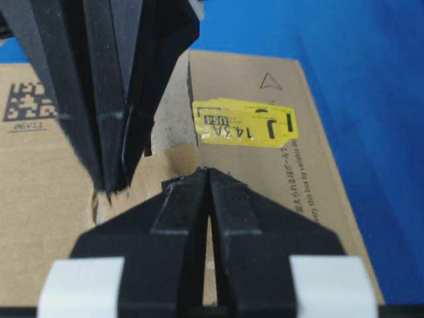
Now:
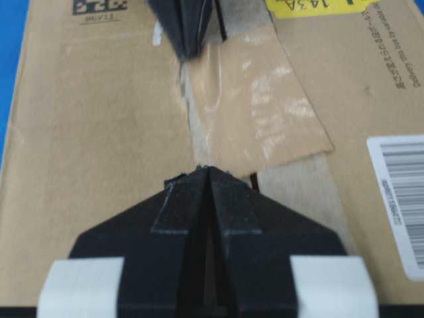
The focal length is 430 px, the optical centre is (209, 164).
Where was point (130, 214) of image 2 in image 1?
on the gripper
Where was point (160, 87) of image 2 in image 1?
[75, 208]
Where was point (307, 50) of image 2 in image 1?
hidden
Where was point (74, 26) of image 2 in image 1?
[1, 132]
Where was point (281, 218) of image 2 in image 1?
on the gripper
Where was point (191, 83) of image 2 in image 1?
[105, 208]
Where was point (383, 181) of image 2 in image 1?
out of view
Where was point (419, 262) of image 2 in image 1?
out of view
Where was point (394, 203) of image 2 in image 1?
out of view
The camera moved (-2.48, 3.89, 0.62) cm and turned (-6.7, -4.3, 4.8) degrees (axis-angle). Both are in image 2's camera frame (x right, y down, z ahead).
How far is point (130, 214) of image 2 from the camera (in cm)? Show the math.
Same point in image 1: it moves with the camera, so can't triangulate
Depth by eye ≈ 11.1 cm
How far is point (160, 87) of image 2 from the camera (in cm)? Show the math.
Same point in image 1: (75, 208)
Lens distortion: small
Without the rotation = (75, 208) rotated by (6.7, 4.3, -4.8) degrees = (112, 167)
Shift in y = 167 - 87 = 80 px
Pixels from centre = 167 - 164 = 3 px
Depth = (focal length × move down - pixels from centre × move ahead) / shift = (430 × 3.89 - 3 × 0.62) / 80 = (1672.7 - 1.86) / 80 = 1670.84 / 80 = 20.9 cm
